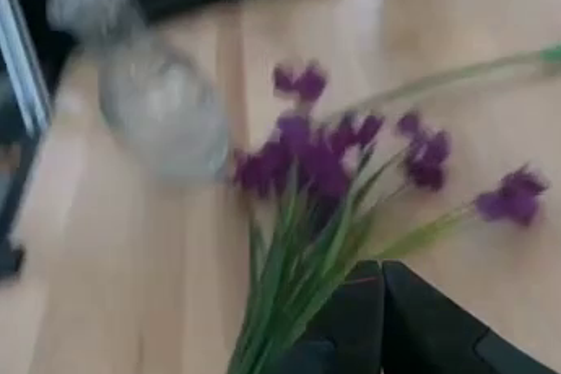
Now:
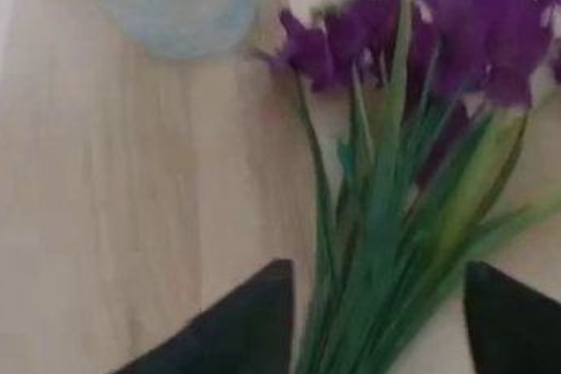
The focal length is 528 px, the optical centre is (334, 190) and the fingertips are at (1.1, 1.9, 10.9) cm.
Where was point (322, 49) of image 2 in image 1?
[261, 170]
